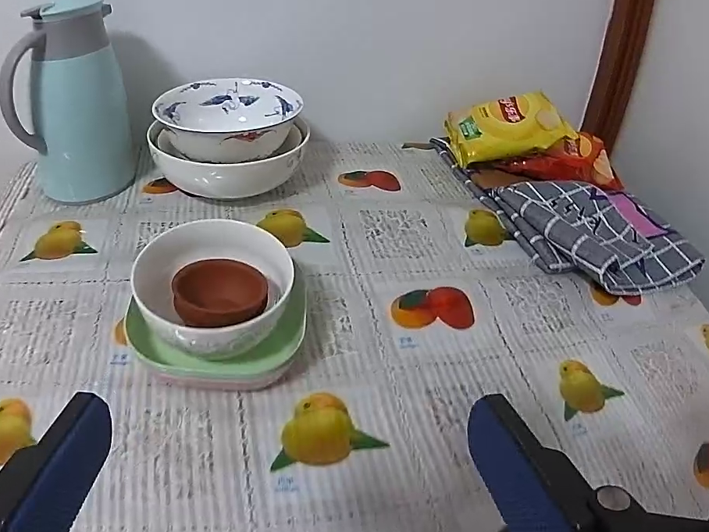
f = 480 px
Query: Splitting the image down the middle, would the left piece hold more or less of the light blue thermos jug than the right piece?
Result: more
Query: Suppose two grippers wait at opposite side edges of the image. Which one, left or right, has the shorter reach to the brown saucer near <212, 293>?
Result: left
Query: If this photo were rotated 90 degrees counterclockwise, would the brown saucer near <212, 293> end up nearer the top or bottom?
Result: bottom
